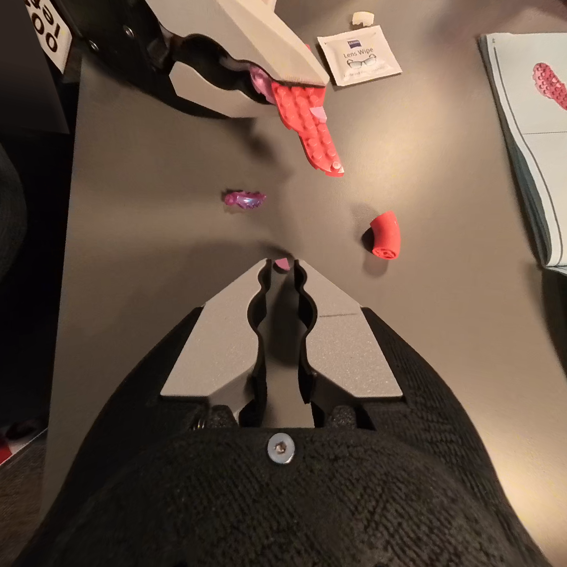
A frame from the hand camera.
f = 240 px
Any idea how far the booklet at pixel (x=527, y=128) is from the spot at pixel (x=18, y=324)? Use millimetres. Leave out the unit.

467

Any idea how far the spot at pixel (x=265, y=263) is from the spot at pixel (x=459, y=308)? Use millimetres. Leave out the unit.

126

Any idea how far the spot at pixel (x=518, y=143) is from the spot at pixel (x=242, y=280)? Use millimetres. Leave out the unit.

219

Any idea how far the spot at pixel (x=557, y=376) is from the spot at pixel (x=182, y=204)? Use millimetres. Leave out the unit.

258

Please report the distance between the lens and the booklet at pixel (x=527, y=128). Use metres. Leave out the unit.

0.174

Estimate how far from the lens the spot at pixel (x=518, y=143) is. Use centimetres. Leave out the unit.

17.0

